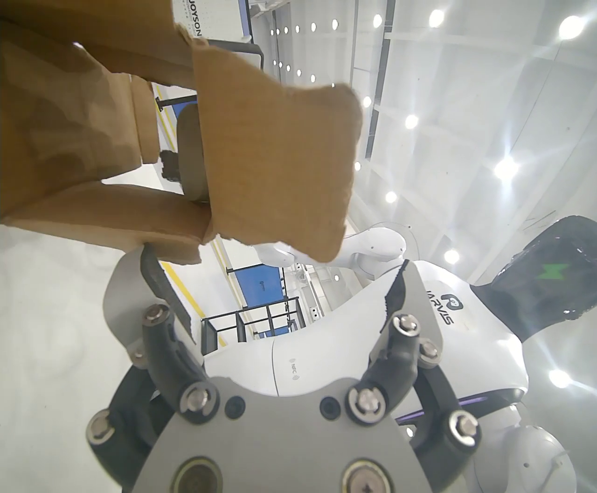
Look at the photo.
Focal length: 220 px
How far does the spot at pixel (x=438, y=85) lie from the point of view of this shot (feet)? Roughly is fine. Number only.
11

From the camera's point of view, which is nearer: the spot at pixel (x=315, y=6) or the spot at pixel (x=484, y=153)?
spot at pixel (x=484, y=153)

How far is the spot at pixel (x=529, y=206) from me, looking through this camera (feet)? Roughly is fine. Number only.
10

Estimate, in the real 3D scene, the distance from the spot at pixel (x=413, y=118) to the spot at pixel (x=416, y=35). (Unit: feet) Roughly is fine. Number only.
4

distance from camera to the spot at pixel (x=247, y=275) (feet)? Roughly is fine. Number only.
13

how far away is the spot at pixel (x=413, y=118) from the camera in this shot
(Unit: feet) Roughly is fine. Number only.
13

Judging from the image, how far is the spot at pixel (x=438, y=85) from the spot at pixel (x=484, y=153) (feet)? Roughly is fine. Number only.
4

